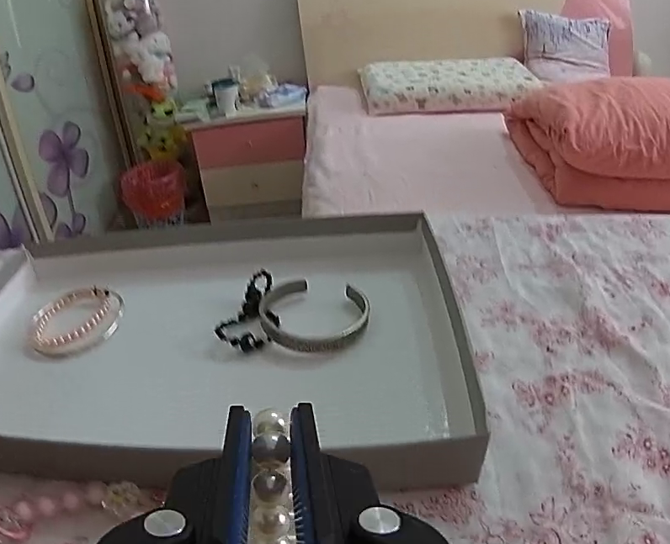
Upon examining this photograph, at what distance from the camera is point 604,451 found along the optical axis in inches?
8.59

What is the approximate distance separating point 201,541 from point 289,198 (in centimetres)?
201.0

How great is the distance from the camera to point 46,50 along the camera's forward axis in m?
1.561

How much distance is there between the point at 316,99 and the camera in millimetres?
1947

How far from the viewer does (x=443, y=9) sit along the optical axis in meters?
1.920

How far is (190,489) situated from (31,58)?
1.889 meters

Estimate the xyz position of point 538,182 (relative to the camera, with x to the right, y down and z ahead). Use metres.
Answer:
(0.513, -0.224, 1.224)

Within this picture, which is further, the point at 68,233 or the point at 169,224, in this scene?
the point at 169,224

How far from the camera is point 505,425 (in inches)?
9.51

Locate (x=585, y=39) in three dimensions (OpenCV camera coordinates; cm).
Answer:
(107.1, -96.8, 184.0)

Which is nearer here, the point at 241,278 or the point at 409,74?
the point at 241,278

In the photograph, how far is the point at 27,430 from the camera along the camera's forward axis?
0.820ft

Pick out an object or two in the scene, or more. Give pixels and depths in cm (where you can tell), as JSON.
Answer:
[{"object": "grey cardboard tray", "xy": [188, 452]}, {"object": "white pearl bracelet", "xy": [273, 520]}, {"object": "silver cuff", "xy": [315, 318], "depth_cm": 32.3}, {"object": "pink chain necklace", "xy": [37, 511]}, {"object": "silver bangle", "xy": [77, 322]}]

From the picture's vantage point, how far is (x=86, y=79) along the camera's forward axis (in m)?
1.873

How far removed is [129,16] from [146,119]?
1.499 feet

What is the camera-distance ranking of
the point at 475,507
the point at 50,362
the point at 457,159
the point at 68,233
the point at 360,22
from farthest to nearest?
the point at 360,22
the point at 68,233
the point at 457,159
the point at 50,362
the point at 475,507

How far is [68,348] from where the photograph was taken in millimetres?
308

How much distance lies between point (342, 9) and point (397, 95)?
0.545m
